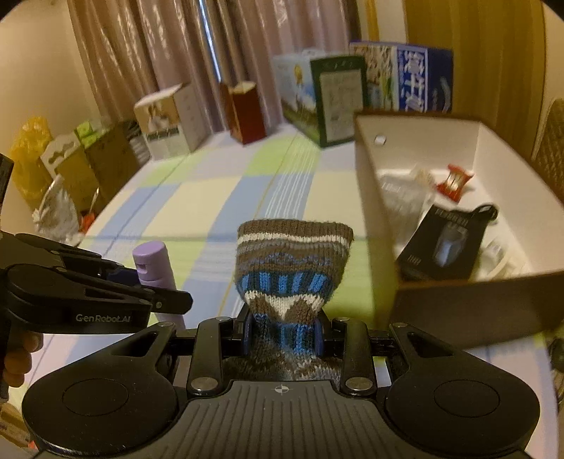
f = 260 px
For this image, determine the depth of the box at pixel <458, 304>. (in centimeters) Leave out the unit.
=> 15
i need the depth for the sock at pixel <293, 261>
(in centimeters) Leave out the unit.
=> 13
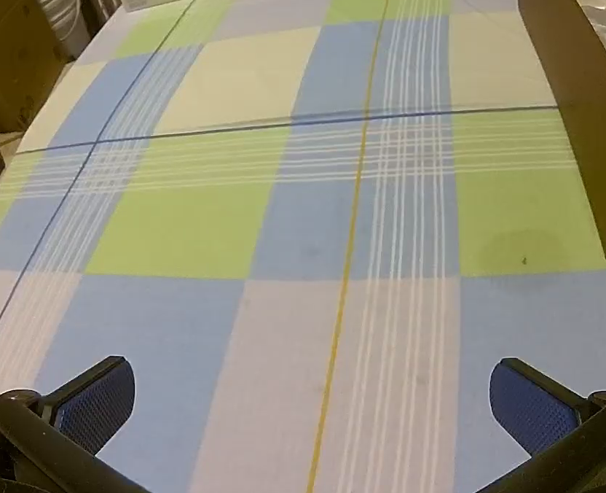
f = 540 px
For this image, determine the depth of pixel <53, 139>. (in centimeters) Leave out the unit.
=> 58
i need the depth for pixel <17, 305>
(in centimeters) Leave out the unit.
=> 42
